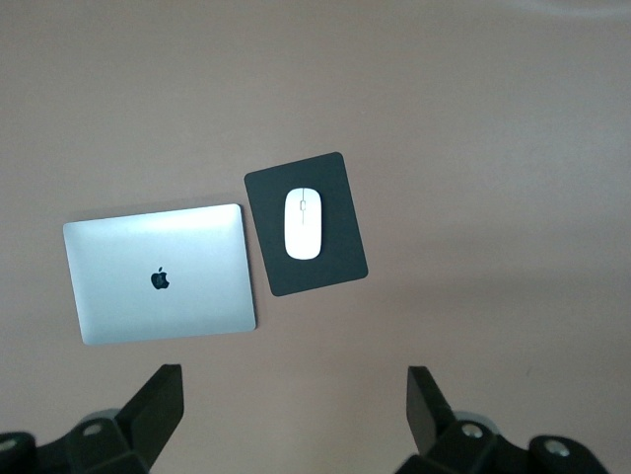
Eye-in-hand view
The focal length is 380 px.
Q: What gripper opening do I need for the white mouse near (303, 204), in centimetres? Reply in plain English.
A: In reality, the white mouse near (303, 204) is 5.6 centimetres wide.
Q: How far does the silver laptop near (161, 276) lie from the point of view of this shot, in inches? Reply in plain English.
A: In camera coordinates, the silver laptop near (161, 276) has a depth of 25.0 inches.
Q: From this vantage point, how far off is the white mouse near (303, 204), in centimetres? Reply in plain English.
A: The camera sees the white mouse near (303, 204) at a depth of 60.4 centimetres.
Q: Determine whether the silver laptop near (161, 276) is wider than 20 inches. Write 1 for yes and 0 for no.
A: 0
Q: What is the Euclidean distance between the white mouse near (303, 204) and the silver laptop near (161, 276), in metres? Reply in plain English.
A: The silver laptop near (161, 276) lies at a distance from the white mouse near (303, 204) of about 0.267 metres.
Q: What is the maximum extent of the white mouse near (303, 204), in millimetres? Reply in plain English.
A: The actual length of the white mouse near (303, 204) is close to 113 millimetres.
